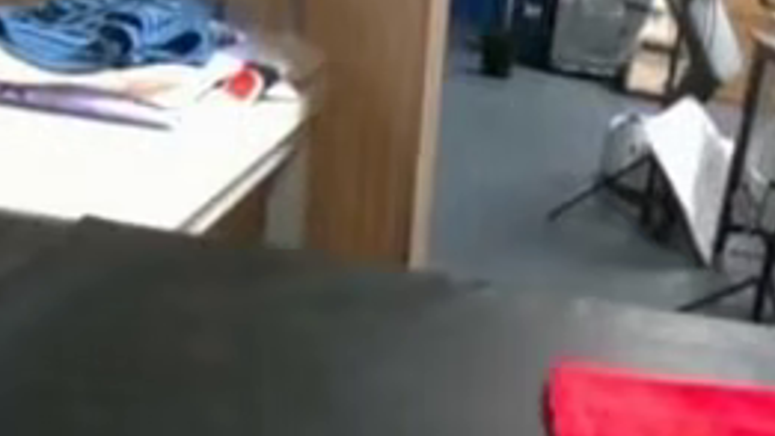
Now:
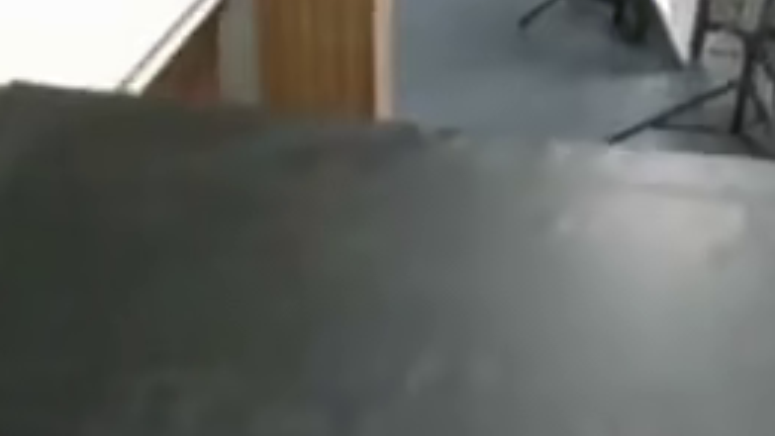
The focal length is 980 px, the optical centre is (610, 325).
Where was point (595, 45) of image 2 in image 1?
[621, 241]
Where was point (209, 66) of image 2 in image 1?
[256, 230]
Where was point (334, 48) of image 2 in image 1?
[375, 219]
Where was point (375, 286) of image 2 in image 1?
[400, 412]
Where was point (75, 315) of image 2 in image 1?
[118, 417]
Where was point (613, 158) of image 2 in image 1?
[633, 317]
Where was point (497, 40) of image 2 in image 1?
[527, 231]
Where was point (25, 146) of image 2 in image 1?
[88, 272]
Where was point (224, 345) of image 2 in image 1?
out of view
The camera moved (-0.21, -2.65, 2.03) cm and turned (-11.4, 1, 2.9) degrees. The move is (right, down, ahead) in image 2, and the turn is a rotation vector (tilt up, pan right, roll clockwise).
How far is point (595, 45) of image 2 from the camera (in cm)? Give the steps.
Same point in image 1: (621, 241)
Lens distortion: small
Corrected for the turn = (621, 241) rotated by (11.4, -1, -2.9) degrees = (594, 38)
Disparity in y = 38 - 45 = -7 px, too small to triangulate
Depth ≈ 324.9 cm
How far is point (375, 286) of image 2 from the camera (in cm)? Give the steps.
Same point in image 1: (400, 412)
Lens distortion: small
Corrected for the turn = (400, 412) rotated by (11.4, -1, -2.9) degrees = (381, 227)
Disparity in y = 227 - 286 = -59 px
Pixels from centre = 227 - 325 = -98 px
Depth = (focal length · move down - pixels from centre · move ahead) / disparity = (980 · (-2.65) - (-98) · 2.03) / (-59) = (-2597 - (-198.94)) / (-59) = -2398.06 / (-59) = 40.6 cm
